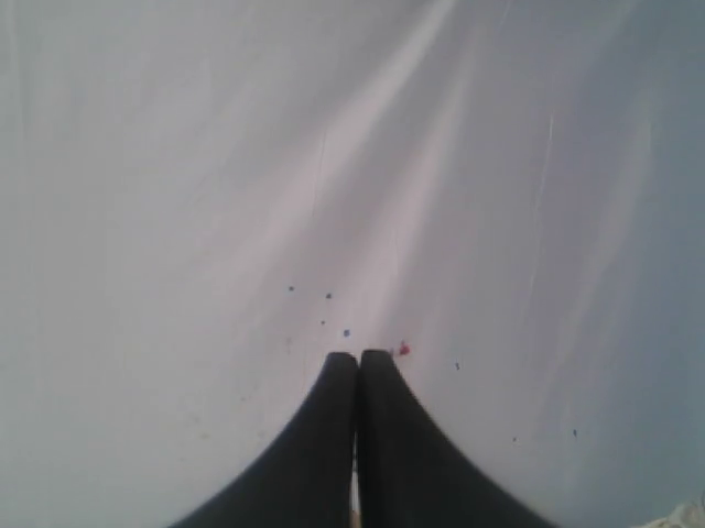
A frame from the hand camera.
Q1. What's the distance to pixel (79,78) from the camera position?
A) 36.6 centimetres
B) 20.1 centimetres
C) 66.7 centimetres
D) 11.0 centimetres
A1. C

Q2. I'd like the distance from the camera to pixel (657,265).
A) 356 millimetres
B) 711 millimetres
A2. B

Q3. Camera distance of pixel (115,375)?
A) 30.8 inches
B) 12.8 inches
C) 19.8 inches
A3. A

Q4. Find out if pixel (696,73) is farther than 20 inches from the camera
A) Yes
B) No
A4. A

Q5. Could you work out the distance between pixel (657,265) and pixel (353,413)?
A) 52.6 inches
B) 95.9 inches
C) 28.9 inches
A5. C

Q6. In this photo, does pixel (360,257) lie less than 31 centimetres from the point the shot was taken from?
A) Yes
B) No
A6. B

